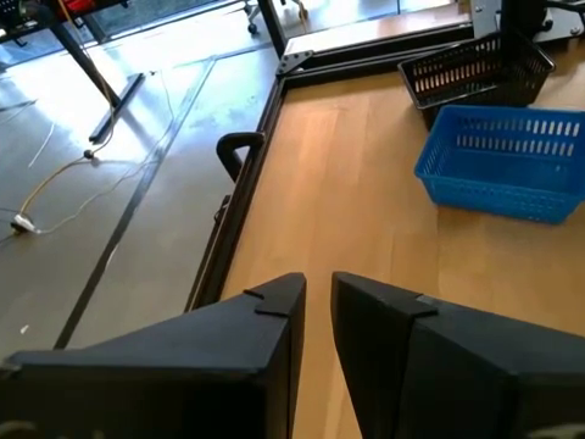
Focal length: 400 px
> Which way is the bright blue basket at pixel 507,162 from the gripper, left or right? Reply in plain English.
Right, I think.
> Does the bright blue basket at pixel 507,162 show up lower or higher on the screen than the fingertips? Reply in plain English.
The bright blue basket at pixel 507,162 is higher in the 2D image.
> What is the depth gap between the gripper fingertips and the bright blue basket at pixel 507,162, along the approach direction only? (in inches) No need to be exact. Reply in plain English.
That'd be 14 inches.
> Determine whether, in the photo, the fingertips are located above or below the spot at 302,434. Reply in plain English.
The fingertips appear above the spot at 302,434 in the photo.
